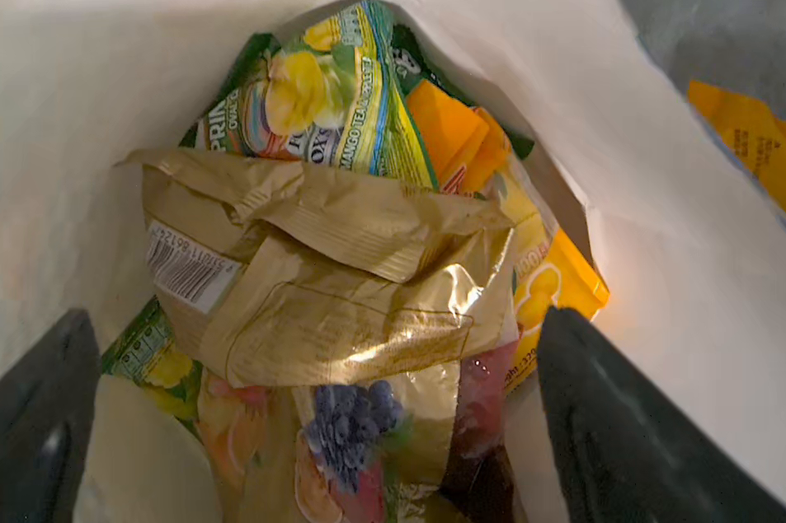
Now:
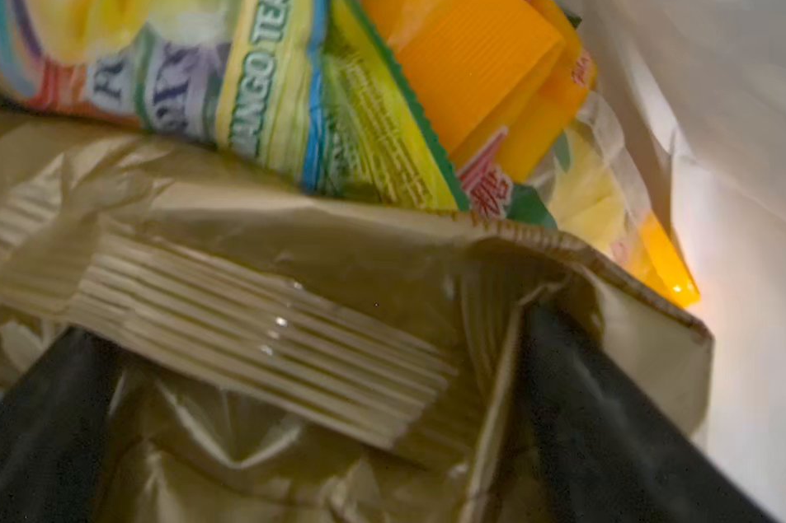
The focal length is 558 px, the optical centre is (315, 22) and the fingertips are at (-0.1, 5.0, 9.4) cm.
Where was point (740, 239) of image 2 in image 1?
[621, 245]
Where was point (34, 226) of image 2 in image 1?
[260, 202]
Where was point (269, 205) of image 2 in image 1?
[353, 189]
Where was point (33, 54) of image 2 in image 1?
[266, 132]
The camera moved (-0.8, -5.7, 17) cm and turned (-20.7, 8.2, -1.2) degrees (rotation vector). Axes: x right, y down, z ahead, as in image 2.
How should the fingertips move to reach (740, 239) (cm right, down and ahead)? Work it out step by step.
Match in image 1: (621, 245)
Lens distortion: small
With the camera's turn undone = (621, 245) rotated by (20.7, -8.2, 1.2) degrees = (504, 30)
Disparity in x = 504 − 740 = -236 px
Pixels from centre = 504 − 315 = 189 px
Depth = (focal length × move right − pixels from centre × move ahead) / disparity = (558 × (-0.8) − 189 × 17) / (-236) = (-446.4 − 3213) / (-236) = -3659.4 / (-236) = 15.5 cm
Right of the camera ≈ 11.8 cm
Down from the camera ≈ 5.7 cm
Offset = (right, down, depth) − fingertips = (11.8, 5.7, 15.5) − (-0.1, 5.0, 9.4) = (11.9, 0.7, 6.1) cm
If I closed now, would that point be between the fingertips? no
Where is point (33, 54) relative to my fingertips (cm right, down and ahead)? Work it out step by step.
Match in image 1: (266, 132)
Lens distortion: small
With the camera's turn undone = (266, 132) rotated by (20.7, -8.2, 1.2) degrees = (183, -74)
Disparity in x = 183 − 33 = 150 px
Pixels from centre = 183 − 315 = -132 px
Depth = (focal length × move right − pixels from centre × move ahead) / disparity = (558 × (-0.8) − (-132) × 17) / 150 = (-446.4 − (-2244)) / 150 = 1797.6 / 150 = 12.0 cm
Right of the camera = (x − centre x) × depth / focal length = (33 − 315) × 12.0 / 558 = -6.1 cm
Down from the camera = (y − centre y) × depth / focal length = (54 − 22) × 12.0 / 558 = 0.7 cm
Offset = (right, down, depth) − fingertips = (-6.1, 0.7, 12.0) − (-0.1, 5.0, 9.4) = (-6.0, -4.3, 2.6) cm
If I closed now, would that point be between the fingertips? no
